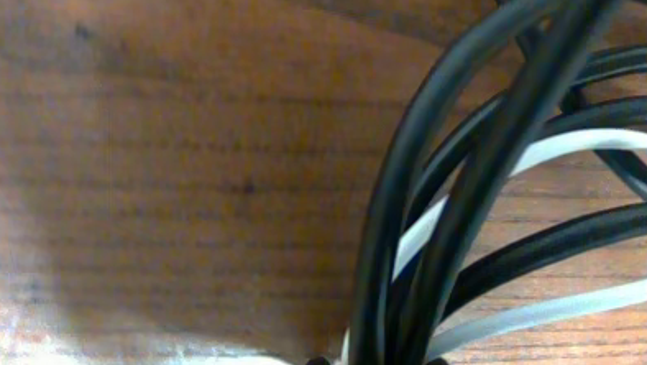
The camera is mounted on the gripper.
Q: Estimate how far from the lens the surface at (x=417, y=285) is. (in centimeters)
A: 8.0 centimeters, roughly.
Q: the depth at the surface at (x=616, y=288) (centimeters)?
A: Depth: 9.7 centimeters.
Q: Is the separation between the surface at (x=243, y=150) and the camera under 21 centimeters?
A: Yes
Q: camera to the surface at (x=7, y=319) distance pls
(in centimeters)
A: 9.3 centimeters or so.
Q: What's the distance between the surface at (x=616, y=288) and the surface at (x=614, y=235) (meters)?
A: The distance is about 0.019 meters.
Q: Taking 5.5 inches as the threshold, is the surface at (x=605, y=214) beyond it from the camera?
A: No
